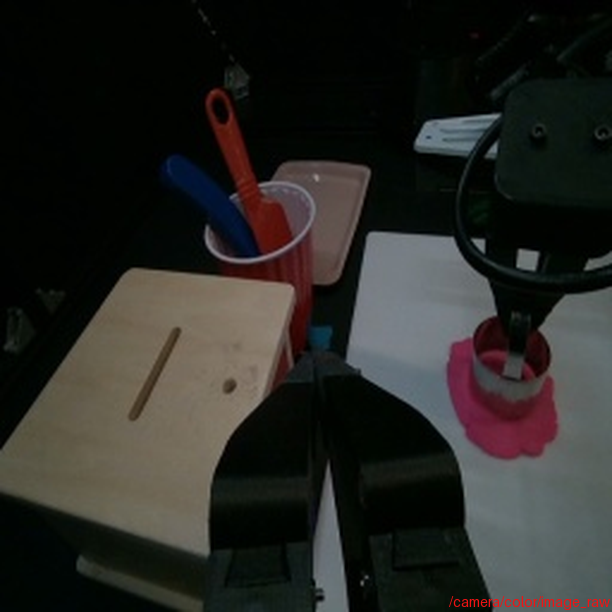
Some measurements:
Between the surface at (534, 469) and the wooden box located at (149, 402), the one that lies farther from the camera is the surface at (534, 469).
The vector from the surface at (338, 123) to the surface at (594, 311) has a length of 46 cm.
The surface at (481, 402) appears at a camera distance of 30 cm.
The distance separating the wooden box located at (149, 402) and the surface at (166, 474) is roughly 4 cm.
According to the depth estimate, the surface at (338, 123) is 68 cm from the camera.
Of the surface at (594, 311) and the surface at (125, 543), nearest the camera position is the surface at (125, 543).
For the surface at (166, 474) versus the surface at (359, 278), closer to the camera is the surface at (166, 474).
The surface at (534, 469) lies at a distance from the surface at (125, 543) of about 28 cm.
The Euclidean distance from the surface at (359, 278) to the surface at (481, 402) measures 17 cm.
